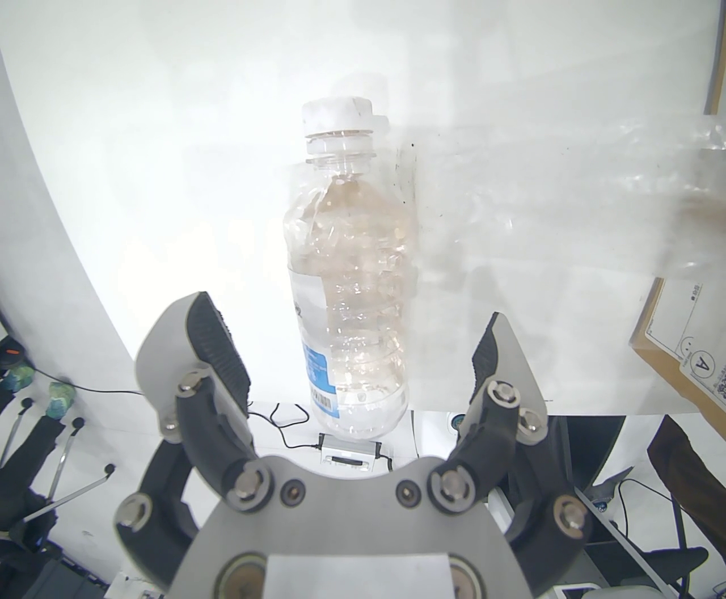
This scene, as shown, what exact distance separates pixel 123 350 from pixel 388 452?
1.25 m

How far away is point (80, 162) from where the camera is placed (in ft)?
0.54

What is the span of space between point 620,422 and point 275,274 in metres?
0.81

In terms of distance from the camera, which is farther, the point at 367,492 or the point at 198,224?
the point at 198,224

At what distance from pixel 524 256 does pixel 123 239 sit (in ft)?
0.90

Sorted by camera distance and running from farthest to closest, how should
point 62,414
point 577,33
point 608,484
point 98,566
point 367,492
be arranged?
point 98,566 > point 62,414 > point 608,484 > point 577,33 > point 367,492

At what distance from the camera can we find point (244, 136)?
0.15 metres

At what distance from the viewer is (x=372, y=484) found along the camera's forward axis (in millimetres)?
62

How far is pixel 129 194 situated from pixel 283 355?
0.16m

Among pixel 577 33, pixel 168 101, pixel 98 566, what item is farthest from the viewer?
pixel 98 566

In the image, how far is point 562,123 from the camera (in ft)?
0.42

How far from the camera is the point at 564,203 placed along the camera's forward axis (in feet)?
0.48

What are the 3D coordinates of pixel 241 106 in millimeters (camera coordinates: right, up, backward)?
(-60, 105, -141)

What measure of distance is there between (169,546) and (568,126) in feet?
0.73

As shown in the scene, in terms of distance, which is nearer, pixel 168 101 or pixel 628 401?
pixel 168 101

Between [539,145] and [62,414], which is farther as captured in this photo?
[62,414]

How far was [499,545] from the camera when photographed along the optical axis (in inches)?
2.18

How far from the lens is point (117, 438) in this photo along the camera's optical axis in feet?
4.68

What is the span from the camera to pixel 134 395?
4.076 feet

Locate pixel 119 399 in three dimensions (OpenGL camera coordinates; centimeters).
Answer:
(-115.0, -48.6, -127.4)

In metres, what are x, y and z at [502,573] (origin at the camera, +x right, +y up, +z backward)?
(0.032, -0.057, -0.052)

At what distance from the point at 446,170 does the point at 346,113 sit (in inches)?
2.39

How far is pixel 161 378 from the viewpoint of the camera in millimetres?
85
